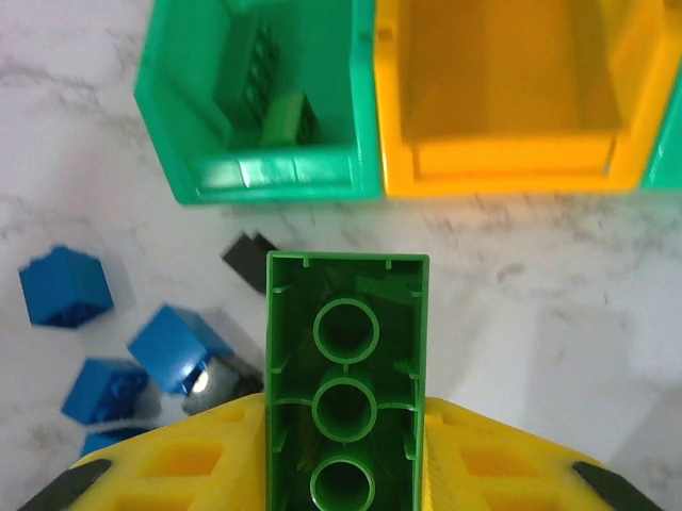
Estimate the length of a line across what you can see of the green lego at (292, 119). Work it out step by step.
Actual size ≈ 3.0 cm
Edges: (265, 119), (315, 119)
Size in pixels = 315 - 265 = 50 px
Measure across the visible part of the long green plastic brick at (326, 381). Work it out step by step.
Actual size ≈ 3.0 cm
Edges: (266, 381), (424, 383)
Size in pixels = √((424 - 266)² + (383 - 381)²) = 158 px
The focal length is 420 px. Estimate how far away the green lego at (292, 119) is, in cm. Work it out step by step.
Depth = focal length · actual size / size in pixels = 420 · 3.0 / 50 = 25.2 cm
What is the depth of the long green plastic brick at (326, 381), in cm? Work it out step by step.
Depth = focal length · actual size / size in pixels = 420 · 3.0 / 158 = 8.0 cm
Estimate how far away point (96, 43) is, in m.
0.333
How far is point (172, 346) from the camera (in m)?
0.219
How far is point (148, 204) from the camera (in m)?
0.283
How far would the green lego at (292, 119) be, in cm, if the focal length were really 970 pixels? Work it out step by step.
Depth = focal length · actual size / size in pixels = 970 · 3.0 / 50 = 58.2 cm
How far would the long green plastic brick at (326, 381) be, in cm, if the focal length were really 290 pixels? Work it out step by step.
Depth = focal length · actual size / size in pixels = 290 · 3.0 / 158 = 5.5 cm
